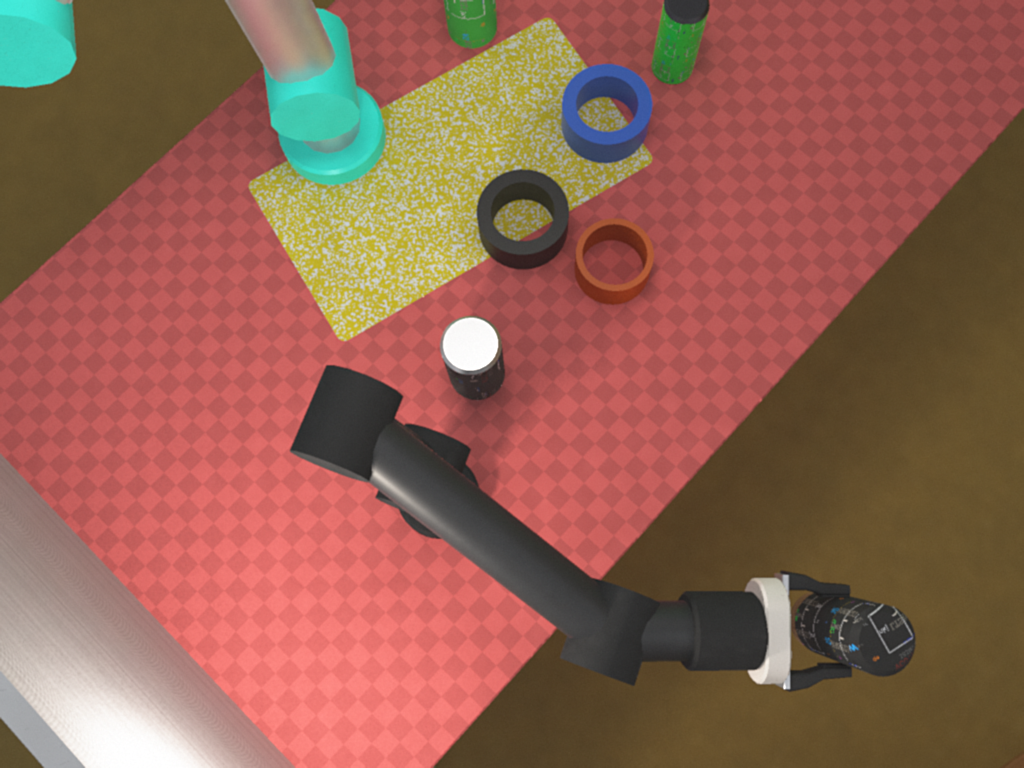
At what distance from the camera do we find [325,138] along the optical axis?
1129mm

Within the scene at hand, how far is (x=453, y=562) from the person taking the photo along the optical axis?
43.27 inches

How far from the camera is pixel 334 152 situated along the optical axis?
1.194 metres

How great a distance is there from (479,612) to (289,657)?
0.708 ft

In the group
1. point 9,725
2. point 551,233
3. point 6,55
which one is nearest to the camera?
point 9,725

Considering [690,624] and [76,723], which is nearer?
[76,723]

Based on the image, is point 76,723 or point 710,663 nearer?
point 76,723

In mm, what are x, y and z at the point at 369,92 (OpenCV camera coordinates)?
(-184, -376, 1254)

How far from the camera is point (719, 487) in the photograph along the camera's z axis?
178.2 cm

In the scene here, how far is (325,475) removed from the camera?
1.128m

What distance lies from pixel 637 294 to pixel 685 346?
0.278 ft

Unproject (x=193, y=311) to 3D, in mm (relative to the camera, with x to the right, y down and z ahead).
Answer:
(-388, -88, 1184)

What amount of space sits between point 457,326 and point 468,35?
0.425 meters

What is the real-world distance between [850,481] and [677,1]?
99.9 centimetres

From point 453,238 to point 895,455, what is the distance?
1.024 m

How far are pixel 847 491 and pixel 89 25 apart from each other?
71.28 inches

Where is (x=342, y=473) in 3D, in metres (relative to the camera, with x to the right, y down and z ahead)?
(-0.143, 0.075, 0.820)

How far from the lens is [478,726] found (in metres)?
1.687

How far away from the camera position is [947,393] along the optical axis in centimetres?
181.6

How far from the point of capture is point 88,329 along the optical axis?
1181 mm

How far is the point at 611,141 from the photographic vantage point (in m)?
1.174

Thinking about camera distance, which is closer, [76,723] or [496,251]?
[76,723]

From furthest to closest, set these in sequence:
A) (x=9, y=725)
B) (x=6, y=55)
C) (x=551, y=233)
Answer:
(x=551, y=233) > (x=6, y=55) > (x=9, y=725)
